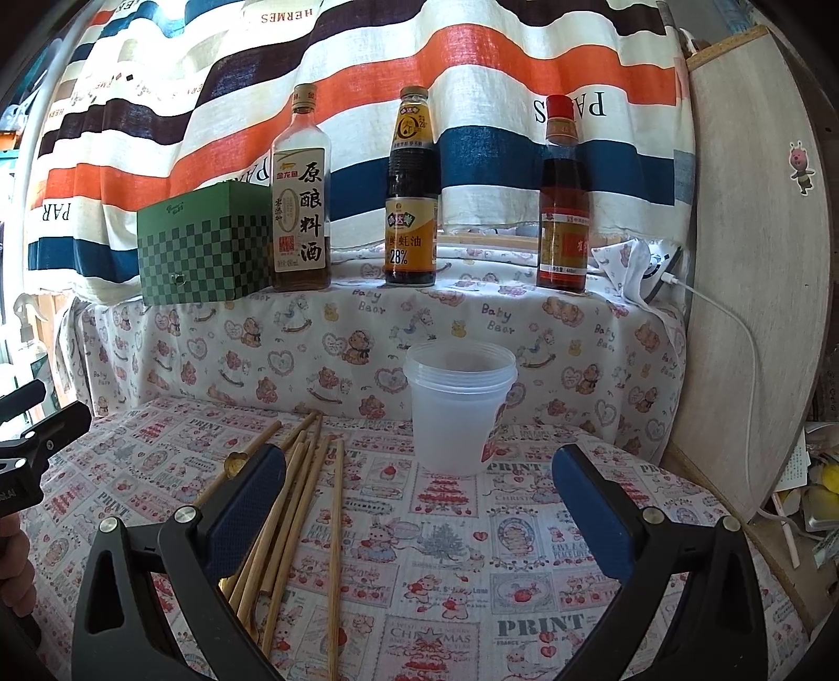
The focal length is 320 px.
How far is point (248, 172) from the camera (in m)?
0.369
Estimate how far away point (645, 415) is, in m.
0.346
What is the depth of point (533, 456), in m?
0.300
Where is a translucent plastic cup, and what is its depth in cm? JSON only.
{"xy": [461, 381], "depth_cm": 23.5}
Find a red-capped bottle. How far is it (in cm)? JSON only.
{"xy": [563, 192], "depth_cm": 31.5}
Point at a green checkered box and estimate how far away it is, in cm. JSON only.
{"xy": [202, 242], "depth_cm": 28.2}
